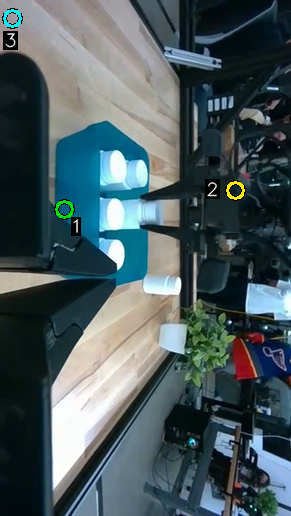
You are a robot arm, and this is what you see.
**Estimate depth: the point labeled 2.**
256 mm

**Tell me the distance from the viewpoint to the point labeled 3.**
251 mm

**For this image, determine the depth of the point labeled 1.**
296 mm

